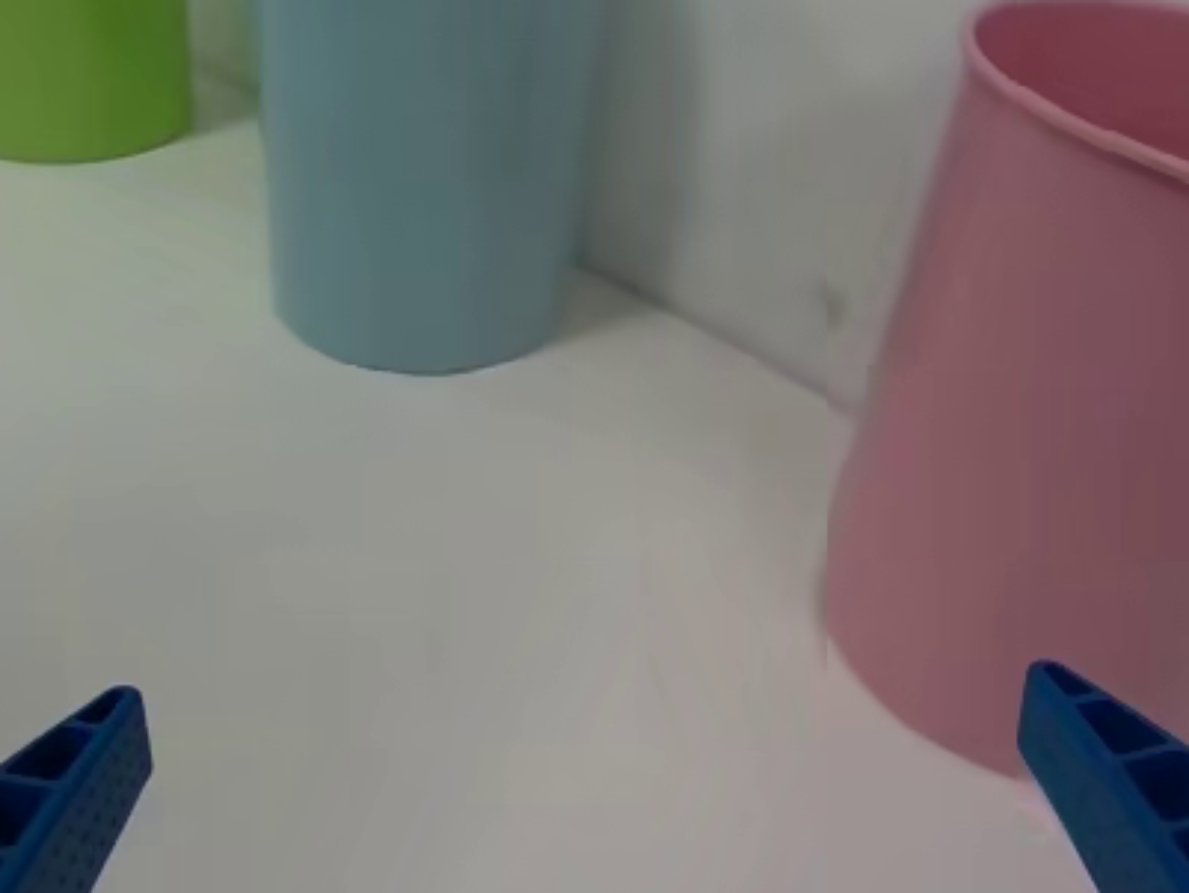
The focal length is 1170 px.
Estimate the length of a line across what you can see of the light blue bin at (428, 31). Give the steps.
True size ≈ 14.0 cm
Edge pixels: (262, 87), (588, 87)
Size in pixels = 588 − 262 = 326 px
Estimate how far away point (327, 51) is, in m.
0.466
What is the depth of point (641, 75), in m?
0.571
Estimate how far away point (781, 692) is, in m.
0.414
